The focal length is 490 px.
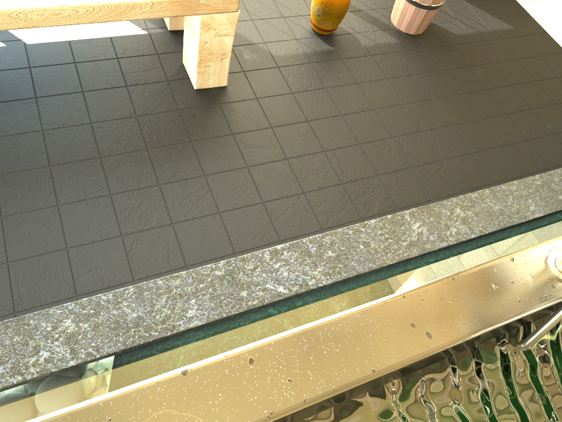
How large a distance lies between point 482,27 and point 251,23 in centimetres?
123

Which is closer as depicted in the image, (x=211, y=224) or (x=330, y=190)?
(x=211, y=224)

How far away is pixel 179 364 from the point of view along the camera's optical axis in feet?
4.21

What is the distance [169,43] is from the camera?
198 cm

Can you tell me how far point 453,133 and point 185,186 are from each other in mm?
1133

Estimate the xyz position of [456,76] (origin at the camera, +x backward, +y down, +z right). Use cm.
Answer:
(-224, -58, 81)

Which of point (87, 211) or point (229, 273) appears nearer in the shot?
point (229, 273)

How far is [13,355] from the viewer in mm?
1156

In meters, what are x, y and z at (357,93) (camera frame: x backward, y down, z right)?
(-2.04, -0.46, 0.32)

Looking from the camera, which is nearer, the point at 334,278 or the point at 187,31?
the point at 334,278

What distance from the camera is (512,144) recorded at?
2057 mm

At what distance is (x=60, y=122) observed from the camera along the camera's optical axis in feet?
5.44

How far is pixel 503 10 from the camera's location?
2655mm

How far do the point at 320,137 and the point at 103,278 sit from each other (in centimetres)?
93

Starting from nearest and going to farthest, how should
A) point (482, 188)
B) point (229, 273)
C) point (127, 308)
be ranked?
point (127, 308) < point (229, 273) < point (482, 188)

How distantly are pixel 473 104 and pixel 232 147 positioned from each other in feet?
3.70

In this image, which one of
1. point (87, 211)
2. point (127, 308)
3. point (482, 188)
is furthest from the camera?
point (482, 188)

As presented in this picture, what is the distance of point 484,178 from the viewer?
191cm

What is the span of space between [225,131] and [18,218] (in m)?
0.74

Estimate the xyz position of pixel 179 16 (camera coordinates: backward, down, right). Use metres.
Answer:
(-1.57, -0.60, -0.33)

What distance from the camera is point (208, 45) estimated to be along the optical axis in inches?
67.4

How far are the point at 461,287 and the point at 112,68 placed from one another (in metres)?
1.58

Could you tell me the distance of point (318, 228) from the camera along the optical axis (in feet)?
5.33
